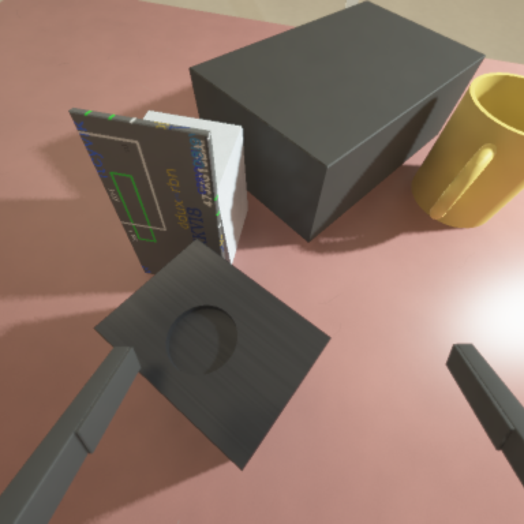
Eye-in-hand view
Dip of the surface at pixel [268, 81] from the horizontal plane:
0 degrees
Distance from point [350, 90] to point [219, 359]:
190 mm
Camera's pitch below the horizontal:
61 degrees
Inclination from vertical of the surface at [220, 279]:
90 degrees
